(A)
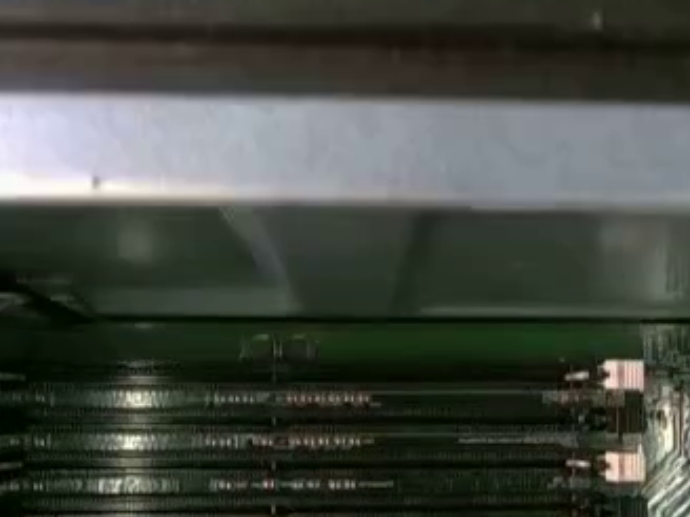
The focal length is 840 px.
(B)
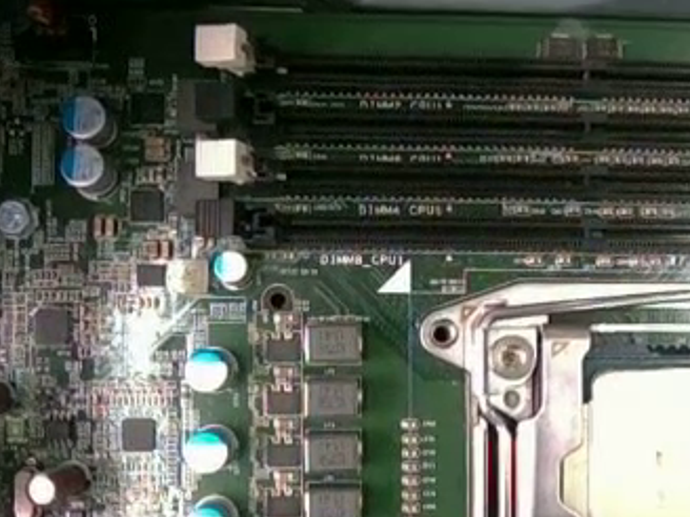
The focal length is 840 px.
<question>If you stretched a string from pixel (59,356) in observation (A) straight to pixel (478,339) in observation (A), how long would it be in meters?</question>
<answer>0.101 m</answer>
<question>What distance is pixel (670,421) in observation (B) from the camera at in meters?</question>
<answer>0.154 m</answer>
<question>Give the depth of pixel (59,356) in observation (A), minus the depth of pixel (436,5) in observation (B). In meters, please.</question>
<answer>0.032 m</answer>
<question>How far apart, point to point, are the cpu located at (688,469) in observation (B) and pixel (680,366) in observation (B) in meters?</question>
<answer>0.020 m</answer>
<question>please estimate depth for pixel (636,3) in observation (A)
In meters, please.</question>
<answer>0.054 m</answer>
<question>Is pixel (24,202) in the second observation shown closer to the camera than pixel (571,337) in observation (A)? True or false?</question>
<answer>true</answer>
